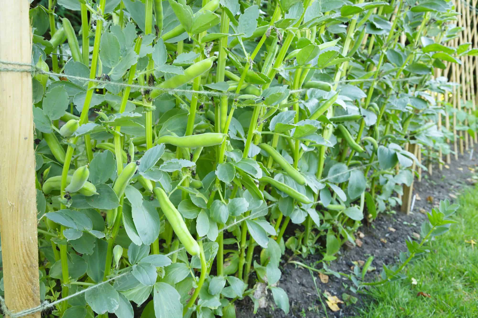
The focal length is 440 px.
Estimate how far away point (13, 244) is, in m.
0.73
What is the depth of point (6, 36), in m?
0.69
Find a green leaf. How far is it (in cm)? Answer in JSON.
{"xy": [146, 222], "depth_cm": 77.8}
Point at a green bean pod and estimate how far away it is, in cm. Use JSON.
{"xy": [193, 140], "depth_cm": 77.4}
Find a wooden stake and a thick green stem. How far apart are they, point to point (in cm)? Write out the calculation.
Wooden stake: at (410, 188), depth ≈ 189.0 cm
Thick green stem: at (200, 278), depth ≈ 88.3 cm
Offset in the image plane ≈ 82.6 cm
Depth offset = 189.0 − 88.3 = 100.7 cm
Distance = √(offset in the image plane² + depth offset²) = √(82.6² + 100.7²) = 130.2 cm
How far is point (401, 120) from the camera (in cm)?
168.0
